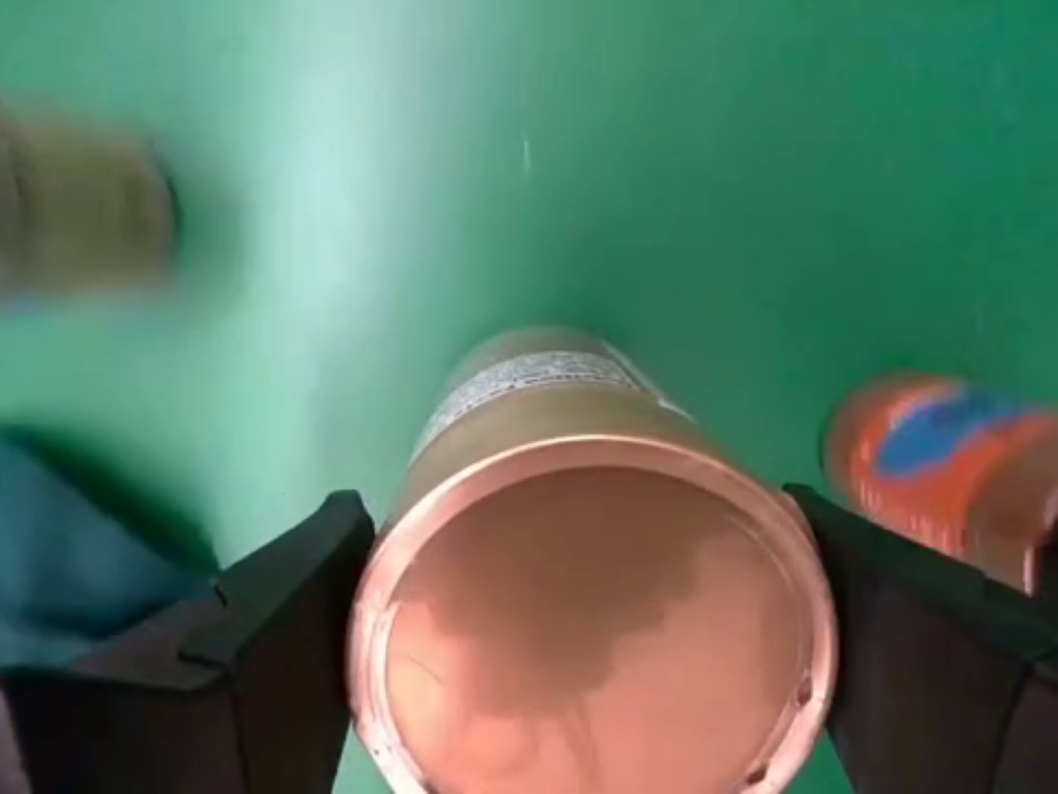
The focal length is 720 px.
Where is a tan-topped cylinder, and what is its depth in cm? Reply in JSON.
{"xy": [591, 631], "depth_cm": 8.8}
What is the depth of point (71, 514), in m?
0.18
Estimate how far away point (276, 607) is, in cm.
6.9
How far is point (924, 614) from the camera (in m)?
0.07
